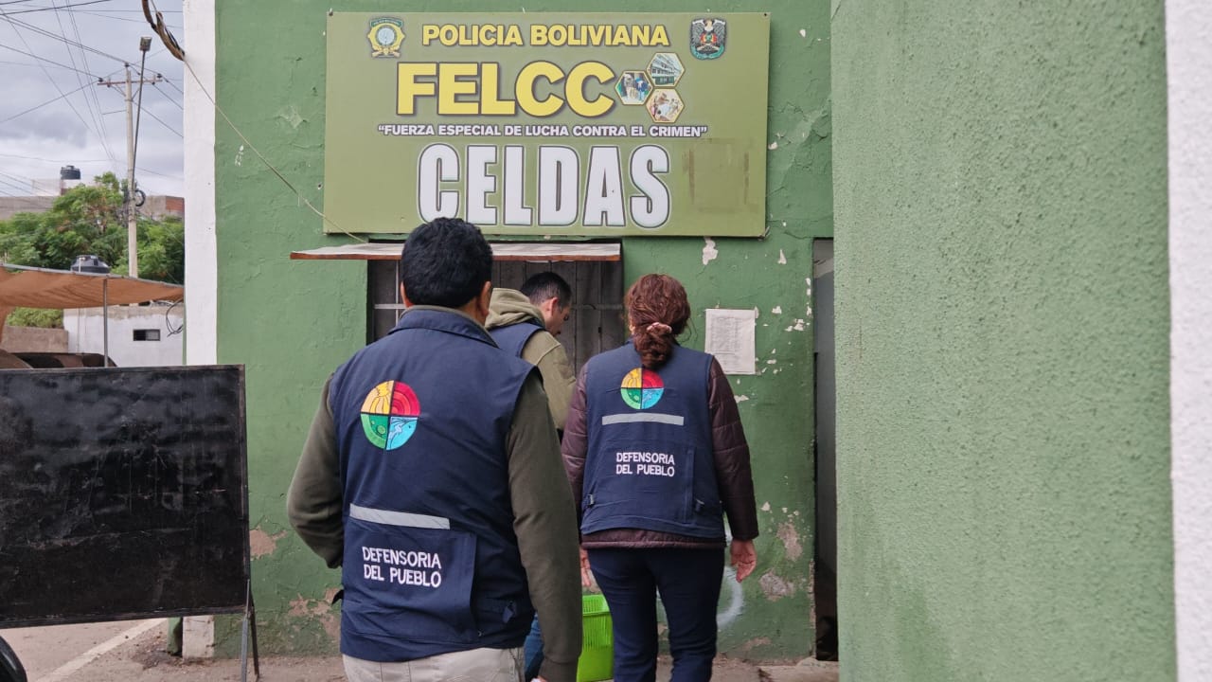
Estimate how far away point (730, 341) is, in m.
5.359
